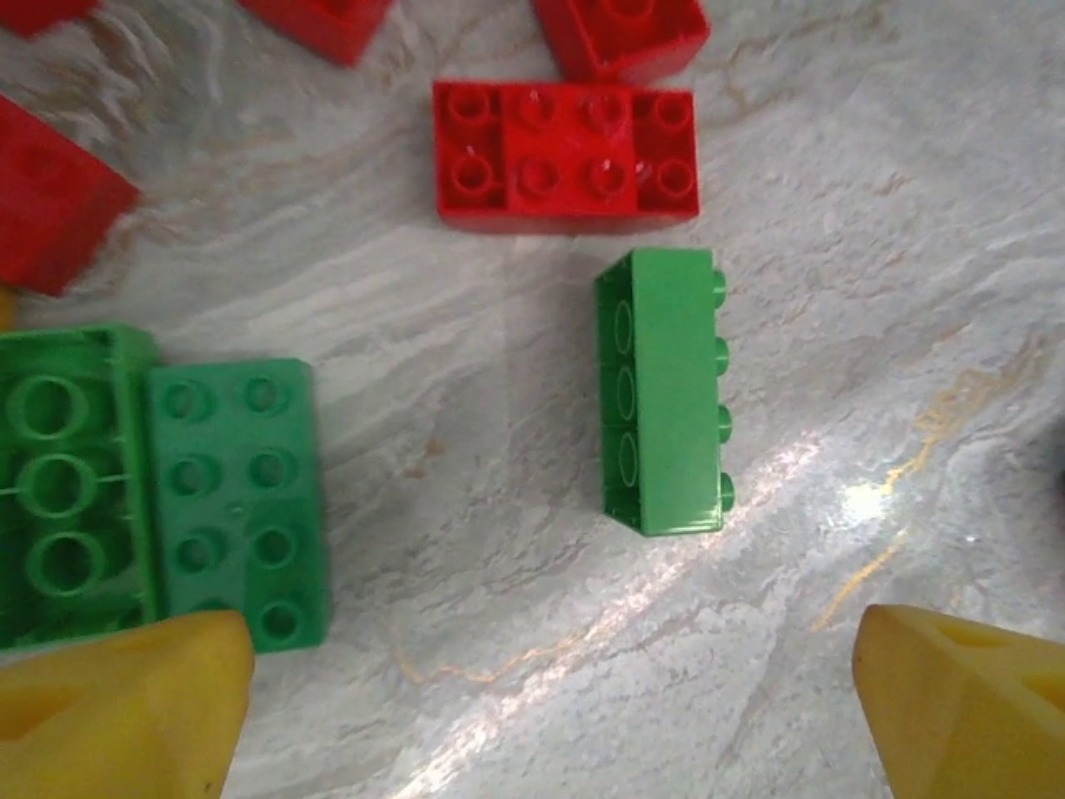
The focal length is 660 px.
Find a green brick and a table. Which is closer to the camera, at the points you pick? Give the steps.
Green brick: at (664, 392), depth ≈ 14.3 cm
Table: at (866, 250), depth ≈ 18.8 cm
Compare the depths: 14.3 < 18.8
Closer to the camera: green brick
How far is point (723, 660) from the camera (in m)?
0.18
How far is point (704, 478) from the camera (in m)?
0.14
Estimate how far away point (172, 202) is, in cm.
15.6
